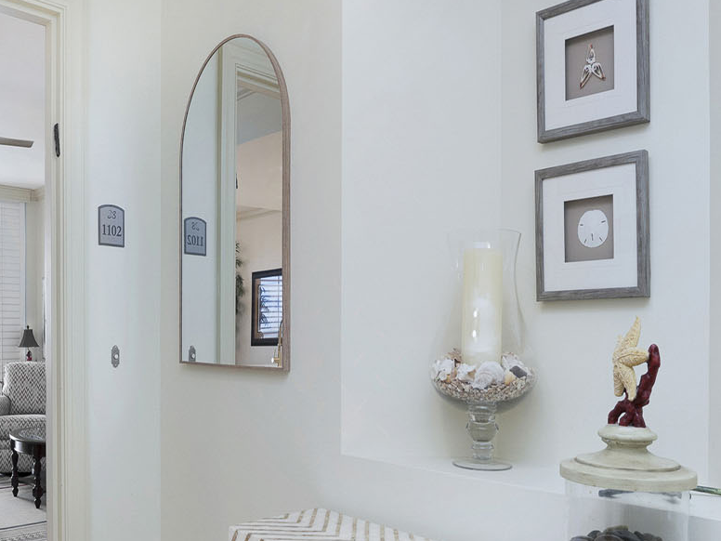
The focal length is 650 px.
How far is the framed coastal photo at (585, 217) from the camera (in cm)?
139.3
